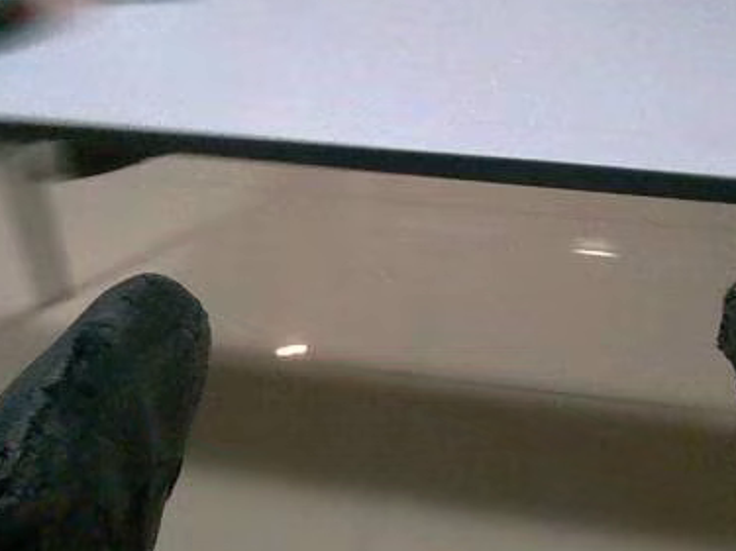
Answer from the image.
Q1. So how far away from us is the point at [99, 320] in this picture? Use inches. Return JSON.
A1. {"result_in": 3.2}

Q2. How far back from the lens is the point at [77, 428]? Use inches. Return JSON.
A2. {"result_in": 2.7}

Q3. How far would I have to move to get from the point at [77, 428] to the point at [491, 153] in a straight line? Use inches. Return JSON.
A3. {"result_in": 13.6}

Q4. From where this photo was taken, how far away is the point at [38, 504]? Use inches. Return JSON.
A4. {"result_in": 2.5}

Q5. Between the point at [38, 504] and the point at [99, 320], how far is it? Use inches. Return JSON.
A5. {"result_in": 0.9}

